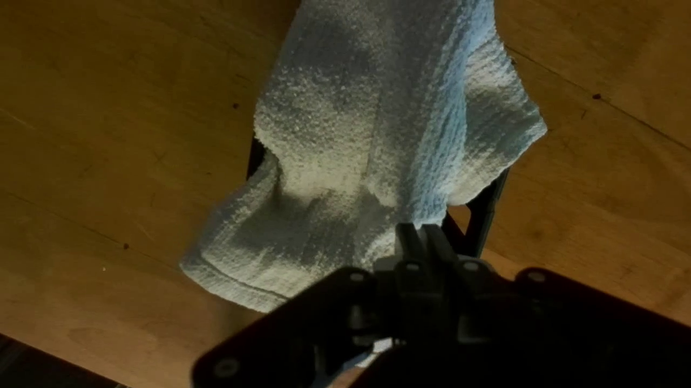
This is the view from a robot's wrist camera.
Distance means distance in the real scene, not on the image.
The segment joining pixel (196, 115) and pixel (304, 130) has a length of 178 millimeters.
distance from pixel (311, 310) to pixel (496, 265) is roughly 299 millimeters
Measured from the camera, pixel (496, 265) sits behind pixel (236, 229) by 158 millimeters.
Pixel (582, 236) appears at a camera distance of 351 millimeters.
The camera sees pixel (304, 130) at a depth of 196 millimeters.
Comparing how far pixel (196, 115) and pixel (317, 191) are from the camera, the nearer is pixel (317, 191).
